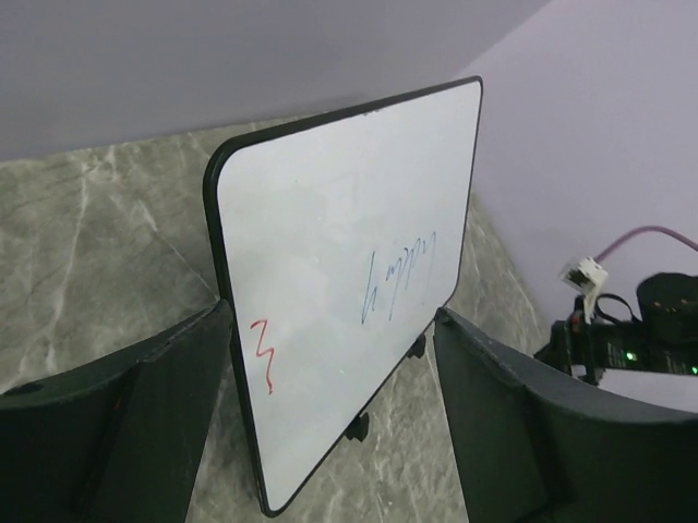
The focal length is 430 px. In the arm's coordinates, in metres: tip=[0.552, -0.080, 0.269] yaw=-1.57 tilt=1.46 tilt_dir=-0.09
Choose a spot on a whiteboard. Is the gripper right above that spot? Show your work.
Whiteboard: pixel (335, 209)
Going straight down, the gripper lands at: (125, 421)
Offset right in the image ≈ 0.060 m
Offset up in the image ≈ 0.126 m
Image right, in the arm's axes = (cos(yaw), sin(yaw)) = (cos(-1.57), sin(-1.57)) = (0.001, -1.000)
Image up, in the arm's axes = (-sin(yaw), cos(yaw)) = (1.000, 0.001)
Move = offset right × image right + offset up × image up = 0.060 × (0.001, -1.000) + 0.126 × (1.000, 0.001) = (0.126, -0.060) m
Target = tip + move = (0.552, -0.080) + (0.126, -0.060) = (0.678, -0.140) m
Length of the move = √(0.126² + (-0.060)²) = 0.140 m
Lined up (within 0.02 m)? 0.140 ≥ 0.02, so no
